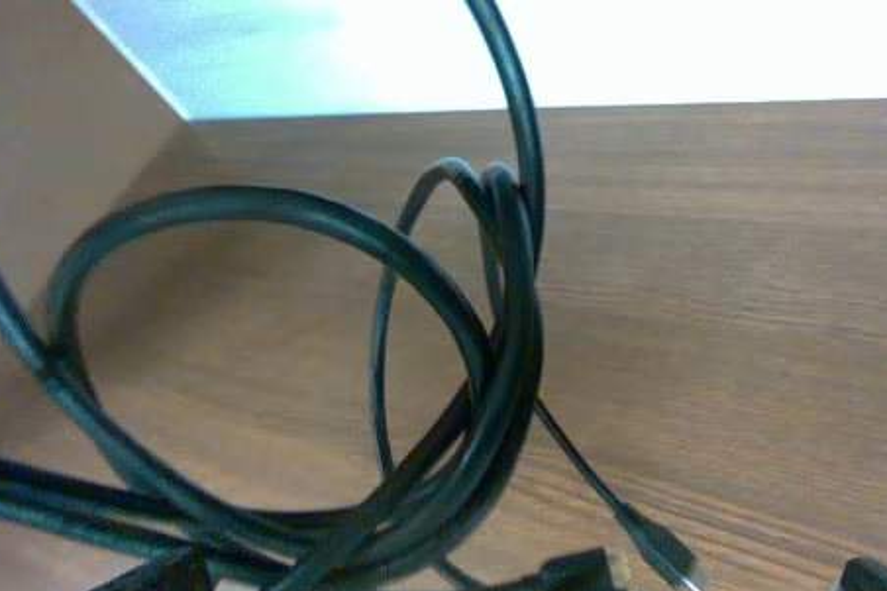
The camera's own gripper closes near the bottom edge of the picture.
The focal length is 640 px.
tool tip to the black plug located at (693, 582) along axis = 8.8 inches
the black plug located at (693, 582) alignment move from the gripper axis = Right by 3.9 inches, then down by 8.5 inches
